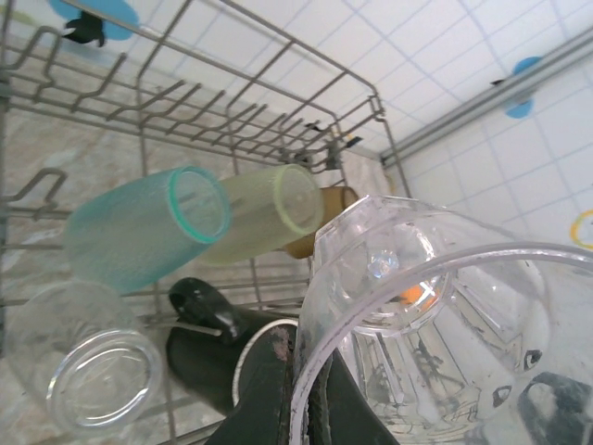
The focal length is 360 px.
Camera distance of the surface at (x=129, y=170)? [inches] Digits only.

14.6

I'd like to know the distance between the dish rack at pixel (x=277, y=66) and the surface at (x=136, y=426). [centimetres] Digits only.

46.0

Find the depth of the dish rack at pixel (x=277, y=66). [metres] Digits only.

0.516

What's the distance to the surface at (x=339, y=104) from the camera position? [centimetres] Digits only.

63.4

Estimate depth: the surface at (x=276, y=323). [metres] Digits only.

0.258

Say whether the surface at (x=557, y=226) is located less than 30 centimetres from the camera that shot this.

No

